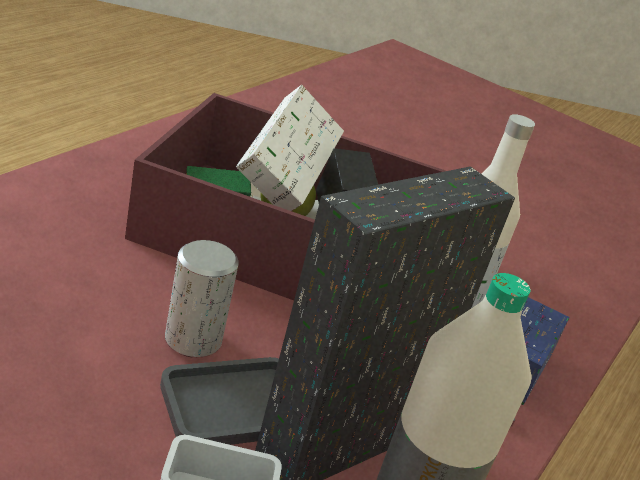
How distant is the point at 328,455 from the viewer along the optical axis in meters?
0.852

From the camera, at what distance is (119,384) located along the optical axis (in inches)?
36.32

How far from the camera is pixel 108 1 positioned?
4104 millimetres

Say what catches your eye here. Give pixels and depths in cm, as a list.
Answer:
- box (291, 150): 112.8 cm

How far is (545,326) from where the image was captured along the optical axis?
1.077m

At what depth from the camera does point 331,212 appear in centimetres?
71.2

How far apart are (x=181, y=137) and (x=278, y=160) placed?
17.7cm

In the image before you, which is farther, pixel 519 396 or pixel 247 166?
pixel 247 166

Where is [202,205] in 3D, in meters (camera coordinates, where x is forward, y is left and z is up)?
(1.086, 0.147, 0.043)

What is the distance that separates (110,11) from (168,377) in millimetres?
3415

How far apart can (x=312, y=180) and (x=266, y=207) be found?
9.8cm

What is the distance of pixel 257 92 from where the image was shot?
1636 millimetres

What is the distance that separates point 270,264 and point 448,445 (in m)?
0.451

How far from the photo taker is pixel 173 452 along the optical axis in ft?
2.622

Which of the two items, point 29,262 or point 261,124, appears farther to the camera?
point 261,124

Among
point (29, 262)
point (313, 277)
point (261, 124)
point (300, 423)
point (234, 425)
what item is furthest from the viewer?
point (261, 124)

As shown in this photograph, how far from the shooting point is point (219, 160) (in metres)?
1.345

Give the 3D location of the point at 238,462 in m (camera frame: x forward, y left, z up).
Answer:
(0.825, 0.077, -0.211)
